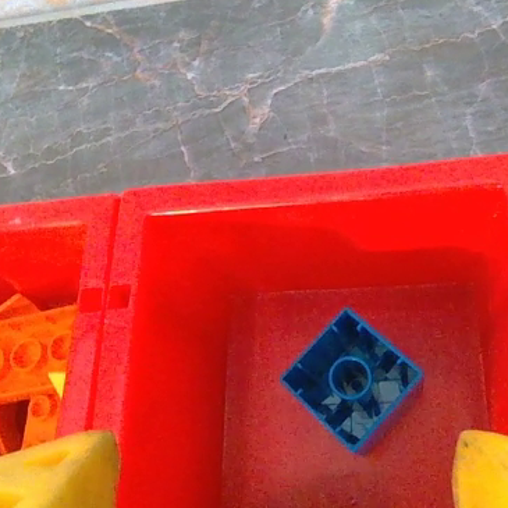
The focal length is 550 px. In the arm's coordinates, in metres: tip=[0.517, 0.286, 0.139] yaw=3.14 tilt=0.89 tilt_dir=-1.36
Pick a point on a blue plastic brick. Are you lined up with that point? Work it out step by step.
Blue plastic brick: pixel (352, 379)
Going straight down, the gripper lands at: (366, 474)
Error right in the picture ≈ 0.000 m
Error up in the picture ≈ 0.029 m
Picture right, in the arm's axes = (cos(yaw), sin(yaw)) = (cos(3.14), sin(3.14)) = (-1.000, 0.002)
Picture up, in the arm's axes = (-sin(yaw), cos(yaw)) = (-0.002, -1.000)
Move = error right × picture right + error up × picture up = 0.000 × (-1.000, 0.002) + 0.029 × (-0.002, -1.000) = (0.000, -0.029) m
Goal = tip + move = (0.517, 0.286) + (0.000, -0.029) = (0.517, 0.257) m
Distance to move = √(0.000² + (-0.029)²) = 0.029 m
Lined up (within 0.02 m)? 0.029 ≥ 0.02, so no
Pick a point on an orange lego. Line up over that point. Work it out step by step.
Orange lego: pixel (3, 361)
Going straight down, the gripper lands at: (366, 474)
Error right in the picture ≈ -0.134 m
Error up in the picture ≈ 0.041 m
Picture right, in the arm's axes = (cos(yaw), sin(yaw)) = (cos(3.14), sin(3.14)) = (-1.000, 0.002)
Picture up, in the arm's axes = (-sin(yaw), cos(yaw)) = (-0.002, -1.000)
Move = error right × picture right + error up × picture up = -0.134 × (-1.000, 0.002) + 0.041 × (-0.002, -1.000) = (0.134, -0.041) m
Goal = tip + move = (0.517, 0.286) + (0.134, -0.041) = (0.651, 0.245) m
Distance to move = √(0.134² + (-0.041)²) = 0.140 m
Lined up already (within 0.02 m)? 0.140 ≥ 0.02, so no
